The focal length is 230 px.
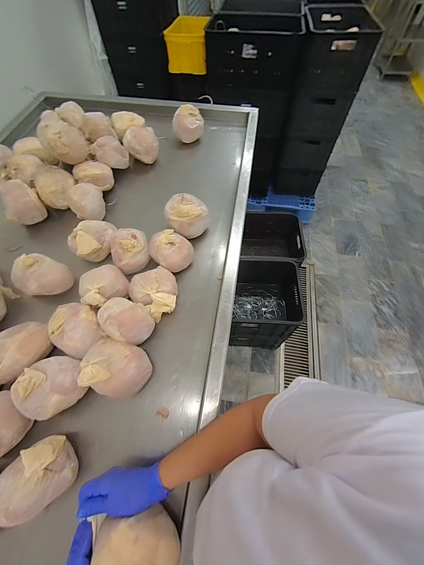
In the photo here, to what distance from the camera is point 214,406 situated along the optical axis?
1.577 ft

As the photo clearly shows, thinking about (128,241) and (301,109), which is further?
(301,109)

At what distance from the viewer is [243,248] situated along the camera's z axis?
1.580 metres

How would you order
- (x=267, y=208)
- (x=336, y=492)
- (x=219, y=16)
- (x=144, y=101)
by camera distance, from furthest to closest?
(x=267, y=208) → (x=219, y=16) → (x=144, y=101) → (x=336, y=492)

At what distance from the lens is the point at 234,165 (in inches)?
35.44

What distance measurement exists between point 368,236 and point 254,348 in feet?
4.630

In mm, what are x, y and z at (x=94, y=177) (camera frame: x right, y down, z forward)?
(-393, -351, 757)

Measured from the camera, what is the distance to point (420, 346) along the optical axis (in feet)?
4.661

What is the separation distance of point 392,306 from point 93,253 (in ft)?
6.069

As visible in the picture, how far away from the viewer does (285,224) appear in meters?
1.435

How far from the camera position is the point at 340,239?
6.256ft

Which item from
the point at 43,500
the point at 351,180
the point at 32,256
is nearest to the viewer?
the point at 43,500

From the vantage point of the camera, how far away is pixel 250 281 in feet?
4.474

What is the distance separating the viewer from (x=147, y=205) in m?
0.847

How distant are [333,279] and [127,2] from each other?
2645 millimetres

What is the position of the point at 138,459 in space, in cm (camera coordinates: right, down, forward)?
(-15.3, 37.1, 47.5)

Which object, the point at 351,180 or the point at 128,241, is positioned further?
the point at 351,180

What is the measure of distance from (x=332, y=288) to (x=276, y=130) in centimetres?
117.1

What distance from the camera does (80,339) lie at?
0.524m

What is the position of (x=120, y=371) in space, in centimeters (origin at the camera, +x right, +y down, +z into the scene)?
(-18.6, 18.1, 46.0)

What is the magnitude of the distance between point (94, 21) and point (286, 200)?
2.104 m

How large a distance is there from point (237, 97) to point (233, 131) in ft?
2.142
